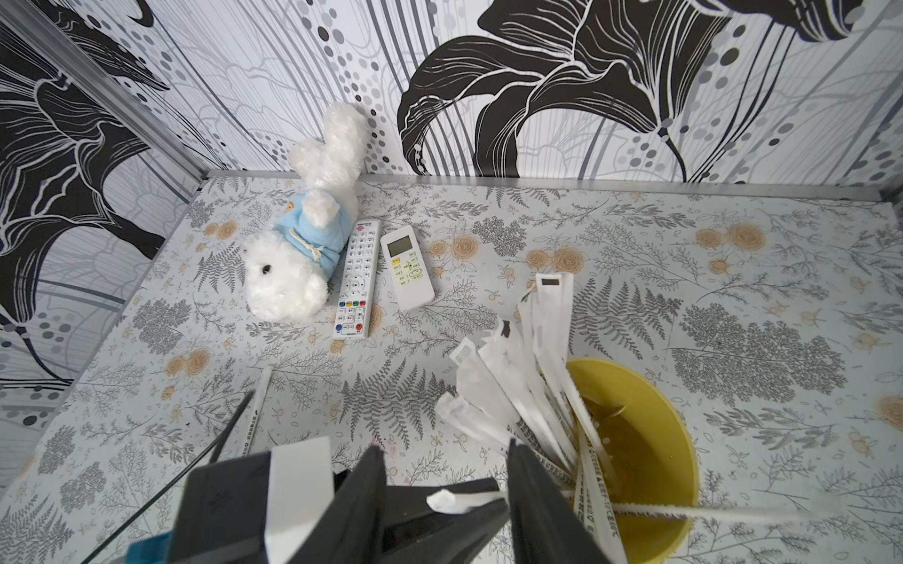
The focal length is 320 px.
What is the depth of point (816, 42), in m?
0.308
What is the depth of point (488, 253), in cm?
46.1
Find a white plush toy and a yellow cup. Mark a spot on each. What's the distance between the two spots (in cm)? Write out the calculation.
White plush toy: pixel (293, 253), depth: about 41.8 cm
Yellow cup: pixel (650, 449), depth: about 23.5 cm
Gap in the image plane: about 38.6 cm
Depth gap = 41.8 - 23.5 = 18.3 cm
Straight-line distance = sqrt(gap in the image plane^2 + depth gap^2) = sqrt(38.6^2 + 18.3^2) = 42.7 cm
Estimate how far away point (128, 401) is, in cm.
48.2
